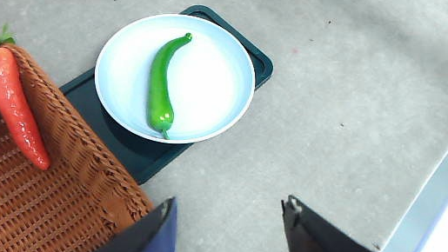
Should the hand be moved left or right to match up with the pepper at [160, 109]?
It's left for the pepper at [160, 109].
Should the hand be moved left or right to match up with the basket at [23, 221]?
It's left for the basket at [23, 221].
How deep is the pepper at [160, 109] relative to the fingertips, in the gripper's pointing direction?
332 mm along the approach axis.
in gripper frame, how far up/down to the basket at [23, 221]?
Move 156 mm down.
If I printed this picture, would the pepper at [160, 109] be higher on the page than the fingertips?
Yes.
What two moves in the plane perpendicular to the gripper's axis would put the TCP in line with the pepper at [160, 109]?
Move the gripper 84 mm left and 67 mm down.
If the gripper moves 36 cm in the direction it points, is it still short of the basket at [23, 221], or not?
no
